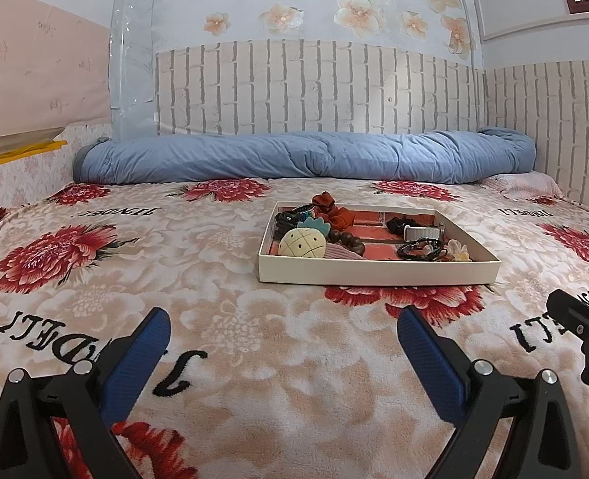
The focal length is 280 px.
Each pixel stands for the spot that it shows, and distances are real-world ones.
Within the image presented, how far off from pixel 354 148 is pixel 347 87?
50.7 centimetres

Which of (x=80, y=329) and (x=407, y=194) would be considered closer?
(x=80, y=329)

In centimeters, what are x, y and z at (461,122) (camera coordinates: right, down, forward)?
(96.8, -65.6, 127.5)

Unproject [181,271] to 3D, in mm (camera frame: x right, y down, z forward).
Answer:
(-147, 42, 337)

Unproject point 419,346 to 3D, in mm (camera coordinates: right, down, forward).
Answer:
(45, 39, 87)

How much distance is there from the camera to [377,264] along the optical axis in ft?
1.005

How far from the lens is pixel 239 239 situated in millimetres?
442

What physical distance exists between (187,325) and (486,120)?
70.45 inches

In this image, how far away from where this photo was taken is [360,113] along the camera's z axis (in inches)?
49.40

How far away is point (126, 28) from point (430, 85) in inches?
65.97

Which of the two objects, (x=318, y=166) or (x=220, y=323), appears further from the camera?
(x=318, y=166)

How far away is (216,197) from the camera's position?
2.245 feet

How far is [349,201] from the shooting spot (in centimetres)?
64.5

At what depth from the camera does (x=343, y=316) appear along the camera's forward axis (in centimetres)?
27.4

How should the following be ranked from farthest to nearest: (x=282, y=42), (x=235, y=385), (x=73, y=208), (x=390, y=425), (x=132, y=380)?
1. (x=282, y=42)
2. (x=73, y=208)
3. (x=235, y=385)
4. (x=390, y=425)
5. (x=132, y=380)

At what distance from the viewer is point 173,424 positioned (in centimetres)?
14.2

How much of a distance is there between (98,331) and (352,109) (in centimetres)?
135.6

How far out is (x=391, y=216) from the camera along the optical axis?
0.531m

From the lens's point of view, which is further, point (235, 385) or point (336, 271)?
point (336, 271)

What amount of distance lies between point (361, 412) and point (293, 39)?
4.698 feet

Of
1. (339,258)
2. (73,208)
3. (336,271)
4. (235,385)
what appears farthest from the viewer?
(73,208)

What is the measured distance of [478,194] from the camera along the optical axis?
0.822m

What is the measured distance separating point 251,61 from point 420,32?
3.063ft
